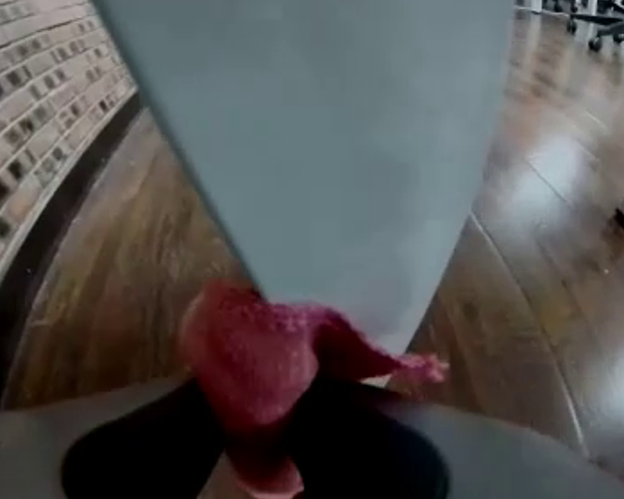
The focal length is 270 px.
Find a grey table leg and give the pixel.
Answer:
[308,59]

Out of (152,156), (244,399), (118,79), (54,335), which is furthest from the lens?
(118,79)

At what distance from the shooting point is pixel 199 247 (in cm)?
42.5

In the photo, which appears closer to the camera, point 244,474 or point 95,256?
point 244,474

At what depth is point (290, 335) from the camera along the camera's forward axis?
0.281 feet

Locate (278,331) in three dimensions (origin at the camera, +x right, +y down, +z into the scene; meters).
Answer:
(-0.011, 0.027, 0.085)

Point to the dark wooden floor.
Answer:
(576,256)

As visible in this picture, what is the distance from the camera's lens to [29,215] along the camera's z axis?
0.417 metres

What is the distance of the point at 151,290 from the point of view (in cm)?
38.2

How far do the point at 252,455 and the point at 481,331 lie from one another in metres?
0.296

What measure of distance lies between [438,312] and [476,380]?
0.087 meters

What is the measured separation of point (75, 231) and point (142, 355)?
1.493ft

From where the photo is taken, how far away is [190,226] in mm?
461

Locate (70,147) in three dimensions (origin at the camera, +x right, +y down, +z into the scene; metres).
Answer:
(-0.702, -0.308, 0.570)

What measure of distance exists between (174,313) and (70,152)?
26.17 inches

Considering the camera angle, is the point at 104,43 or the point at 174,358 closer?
the point at 174,358

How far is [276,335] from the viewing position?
0.278ft

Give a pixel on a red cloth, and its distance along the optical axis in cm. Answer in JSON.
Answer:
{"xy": [251, 355], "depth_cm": 8.2}

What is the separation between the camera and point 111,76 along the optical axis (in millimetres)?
794

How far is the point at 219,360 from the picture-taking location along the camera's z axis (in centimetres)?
8.3
